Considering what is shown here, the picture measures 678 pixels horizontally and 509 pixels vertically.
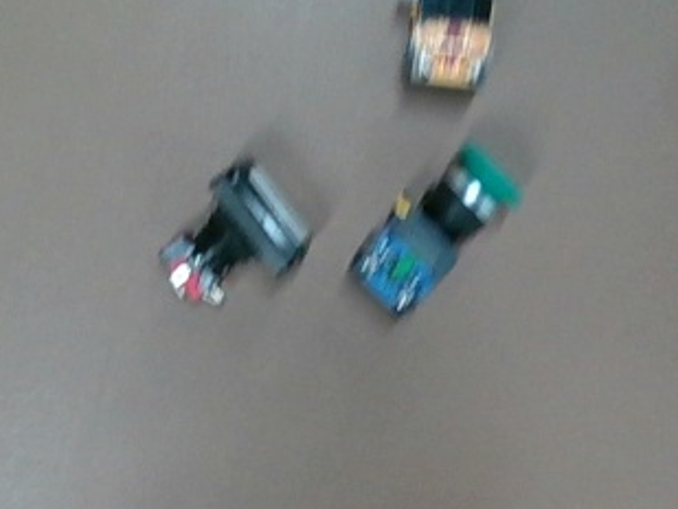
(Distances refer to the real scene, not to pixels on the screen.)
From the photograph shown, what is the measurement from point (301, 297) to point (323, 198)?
4.8 centimetres

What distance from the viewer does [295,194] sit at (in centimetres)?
40.2

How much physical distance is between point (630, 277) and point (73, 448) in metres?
0.287

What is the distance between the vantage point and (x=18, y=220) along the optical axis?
39.9 cm

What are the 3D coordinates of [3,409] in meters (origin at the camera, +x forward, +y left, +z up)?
(0.411, 0.164, -0.076)

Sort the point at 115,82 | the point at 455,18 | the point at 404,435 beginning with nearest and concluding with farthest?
the point at 455,18 < the point at 115,82 < the point at 404,435

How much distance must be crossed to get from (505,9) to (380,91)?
66 mm

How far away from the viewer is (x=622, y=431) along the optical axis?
16.74 inches

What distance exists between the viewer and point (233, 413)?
416mm

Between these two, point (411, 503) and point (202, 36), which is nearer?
point (202, 36)

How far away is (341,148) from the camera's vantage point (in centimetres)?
39.9

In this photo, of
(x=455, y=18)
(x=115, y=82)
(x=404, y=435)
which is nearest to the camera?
(x=455, y=18)

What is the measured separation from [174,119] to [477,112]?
13.8 cm

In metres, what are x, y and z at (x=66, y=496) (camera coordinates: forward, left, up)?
(0.419, 0.137, -0.122)

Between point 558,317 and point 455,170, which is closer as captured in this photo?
point 455,170

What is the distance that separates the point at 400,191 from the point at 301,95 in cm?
6.3

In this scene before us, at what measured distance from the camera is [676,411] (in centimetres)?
42.5

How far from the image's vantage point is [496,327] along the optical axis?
0.415m

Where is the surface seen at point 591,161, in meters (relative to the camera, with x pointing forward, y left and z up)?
(0.404, -0.119, 0.043)

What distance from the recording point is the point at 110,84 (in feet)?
1.286

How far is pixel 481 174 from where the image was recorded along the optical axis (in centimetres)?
37.5

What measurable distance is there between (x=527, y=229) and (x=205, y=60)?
16.8 centimetres

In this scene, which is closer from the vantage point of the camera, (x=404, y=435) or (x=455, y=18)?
(x=455, y=18)
